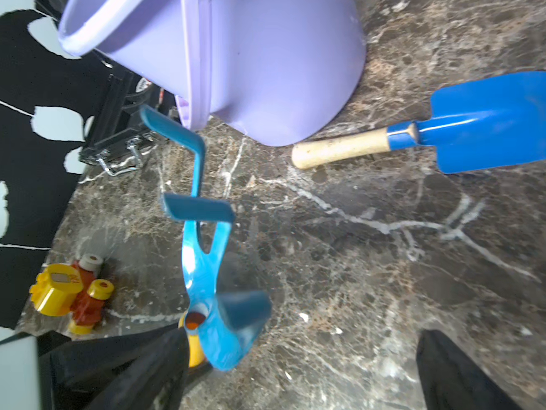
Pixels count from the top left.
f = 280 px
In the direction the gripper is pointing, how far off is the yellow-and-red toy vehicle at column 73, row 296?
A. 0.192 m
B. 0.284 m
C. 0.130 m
A
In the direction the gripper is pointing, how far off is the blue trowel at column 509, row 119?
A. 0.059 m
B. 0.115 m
B
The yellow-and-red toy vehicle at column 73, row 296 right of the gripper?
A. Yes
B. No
B
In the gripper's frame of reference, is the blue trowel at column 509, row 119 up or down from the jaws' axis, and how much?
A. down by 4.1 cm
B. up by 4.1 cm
B
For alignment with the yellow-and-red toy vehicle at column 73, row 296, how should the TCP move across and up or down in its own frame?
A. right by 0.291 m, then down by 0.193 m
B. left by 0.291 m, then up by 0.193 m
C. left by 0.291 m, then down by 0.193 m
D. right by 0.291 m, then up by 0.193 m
C
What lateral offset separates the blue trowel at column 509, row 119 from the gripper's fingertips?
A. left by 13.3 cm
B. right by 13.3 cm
B
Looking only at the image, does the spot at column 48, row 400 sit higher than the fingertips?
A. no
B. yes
A
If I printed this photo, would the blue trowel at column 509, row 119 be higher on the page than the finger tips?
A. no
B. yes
B
